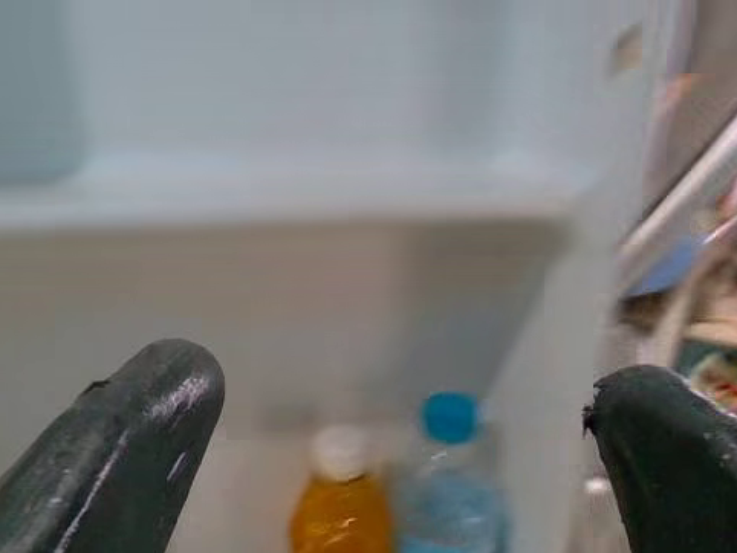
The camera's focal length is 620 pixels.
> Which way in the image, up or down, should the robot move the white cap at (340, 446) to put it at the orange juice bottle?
down
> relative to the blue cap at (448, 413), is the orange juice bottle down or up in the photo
down
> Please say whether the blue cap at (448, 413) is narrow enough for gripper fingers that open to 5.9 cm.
Yes
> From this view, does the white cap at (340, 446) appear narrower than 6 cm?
Yes
